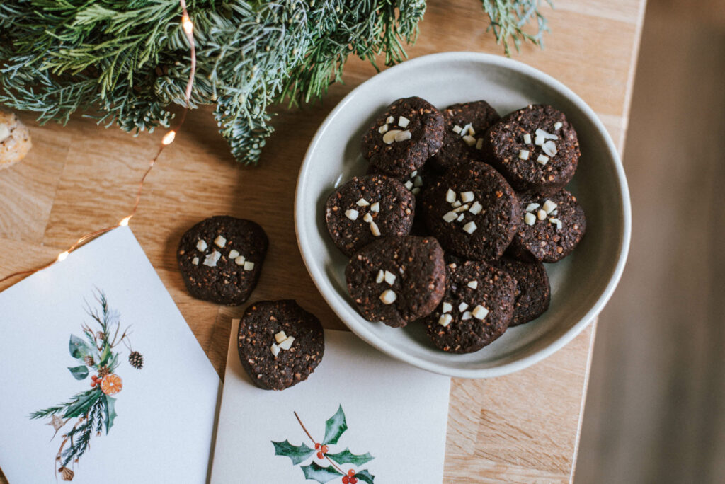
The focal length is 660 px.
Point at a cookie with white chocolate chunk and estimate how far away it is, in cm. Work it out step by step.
Location: (396, 279)
Edge pixels: (350, 296), (444, 262)
Size in pixels = sqrt((444 - 350)^2 + (296 - 262)^2) = 100 px
Real size: about 5.1 cm
Distance = focal length * real size / size in pixels = 660 * 5.1 / 100 = 33.7 cm
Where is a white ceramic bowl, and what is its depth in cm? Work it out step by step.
Location: (564, 275)
Edge pixels: (326, 122), (613, 290)
Size in pixels = sqrt((613 - 326)^2 + (290 - 122)^2) = 333 px
Real size: about 18.1 cm
Distance = focal length * real size / size in pixels = 660 * 18.1 / 333 = 35.9 cm
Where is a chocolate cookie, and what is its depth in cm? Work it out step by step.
Location: (472, 211)
Edge pixels: (442, 176), (504, 250)
Size in pixels = sqrt((504 - 442)^2 + (250 - 176)^2) = 97 px
Real size: about 5.1 cm
Distance = focal length * real size / size in pixels = 660 * 5.1 / 97 = 34.7 cm
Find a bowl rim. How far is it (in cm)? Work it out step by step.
Location: (390, 347)
Edge pixels: (314, 283), (619, 158)
Size in pixels = sqrt((619 - 314)^2 + (283 - 158)^2) = 330 px
Real size: about 17.1 cm
Distance = focal length * real size / size in pixels = 660 * 17.1 / 330 = 34.2 cm
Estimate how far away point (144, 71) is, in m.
0.33
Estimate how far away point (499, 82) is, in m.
0.37
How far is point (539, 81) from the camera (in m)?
0.36
